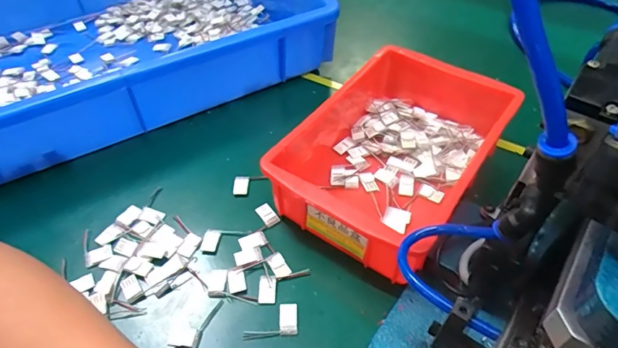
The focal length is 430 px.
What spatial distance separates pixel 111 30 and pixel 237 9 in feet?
0.52

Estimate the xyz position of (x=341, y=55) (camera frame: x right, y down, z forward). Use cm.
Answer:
(3.9, -14.4, 52.3)

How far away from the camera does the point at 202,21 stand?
0.53 meters

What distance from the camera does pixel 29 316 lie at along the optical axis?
230mm

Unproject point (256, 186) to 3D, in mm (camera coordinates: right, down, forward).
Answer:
(-45, 11, 370)

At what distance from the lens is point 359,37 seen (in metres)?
0.55

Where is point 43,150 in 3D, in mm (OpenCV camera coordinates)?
(-224, -20, 361)

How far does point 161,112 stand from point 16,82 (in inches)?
6.98

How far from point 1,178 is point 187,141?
15.5 cm

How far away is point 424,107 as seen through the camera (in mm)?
423

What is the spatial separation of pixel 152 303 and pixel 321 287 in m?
0.12

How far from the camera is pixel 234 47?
38.7 cm

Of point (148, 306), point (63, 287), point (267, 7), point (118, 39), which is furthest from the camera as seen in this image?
point (267, 7)

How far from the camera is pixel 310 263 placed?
1.059 feet

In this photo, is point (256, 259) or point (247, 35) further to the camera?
point (247, 35)

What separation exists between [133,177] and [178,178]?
3.9 cm

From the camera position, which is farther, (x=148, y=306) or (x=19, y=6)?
(x=19, y=6)

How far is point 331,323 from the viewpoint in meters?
0.29

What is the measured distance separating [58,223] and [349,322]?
242 millimetres

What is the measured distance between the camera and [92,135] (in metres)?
0.38

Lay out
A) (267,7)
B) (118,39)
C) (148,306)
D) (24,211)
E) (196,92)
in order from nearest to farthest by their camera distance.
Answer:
(148,306)
(24,211)
(196,92)
(118,39)
(267,7)

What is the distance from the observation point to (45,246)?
330mm

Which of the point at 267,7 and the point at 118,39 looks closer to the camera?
the point at 118,39
